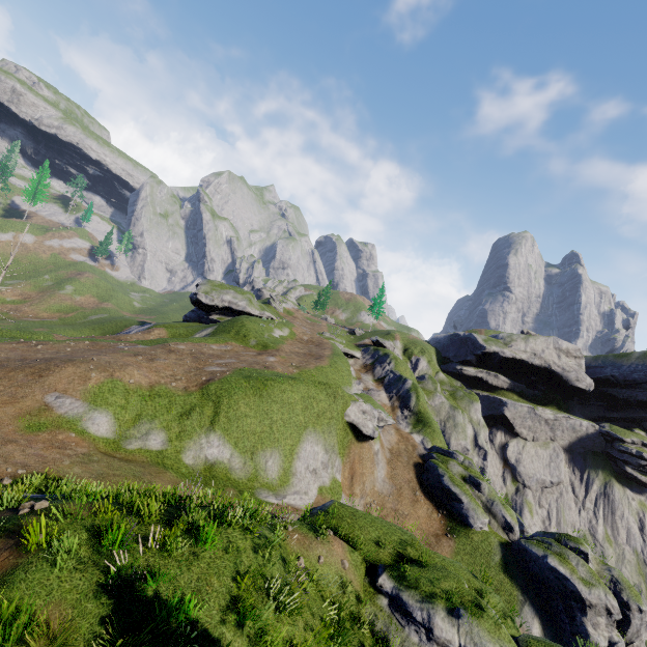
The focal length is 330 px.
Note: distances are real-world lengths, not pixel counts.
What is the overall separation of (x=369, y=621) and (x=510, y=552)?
17.7m

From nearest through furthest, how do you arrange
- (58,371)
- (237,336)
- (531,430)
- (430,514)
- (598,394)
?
(58,371), (430,514), (237,336), (531,430), (598,394)

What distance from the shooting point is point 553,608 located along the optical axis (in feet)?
67.9

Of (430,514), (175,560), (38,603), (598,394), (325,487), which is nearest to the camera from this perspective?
(38,603)

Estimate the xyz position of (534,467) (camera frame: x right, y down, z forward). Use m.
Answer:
(33.32, 22.81, 51.75)

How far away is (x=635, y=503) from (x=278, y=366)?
60.6 meters

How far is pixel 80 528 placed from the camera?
819 cm

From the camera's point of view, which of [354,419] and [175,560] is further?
[354,419]

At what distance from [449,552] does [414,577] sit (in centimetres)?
1367

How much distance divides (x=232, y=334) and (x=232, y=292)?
576 inches

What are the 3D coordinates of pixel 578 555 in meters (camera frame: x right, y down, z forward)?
(17.26, 15.77, 22.14)

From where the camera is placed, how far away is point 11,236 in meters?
75.9

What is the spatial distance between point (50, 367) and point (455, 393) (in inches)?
2035

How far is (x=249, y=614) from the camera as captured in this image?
25.6ft

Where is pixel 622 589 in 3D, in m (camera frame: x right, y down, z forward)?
(18.71, 16.69, 20.38)

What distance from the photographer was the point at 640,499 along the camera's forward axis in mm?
51312

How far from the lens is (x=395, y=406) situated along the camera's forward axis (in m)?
39.7

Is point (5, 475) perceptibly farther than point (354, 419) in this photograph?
No

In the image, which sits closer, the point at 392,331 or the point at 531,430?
the point at 531,430

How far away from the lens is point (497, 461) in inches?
2083

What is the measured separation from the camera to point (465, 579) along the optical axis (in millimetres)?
14043

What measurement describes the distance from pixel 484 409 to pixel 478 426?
10200 mm

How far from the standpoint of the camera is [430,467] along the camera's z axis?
96.5 ft
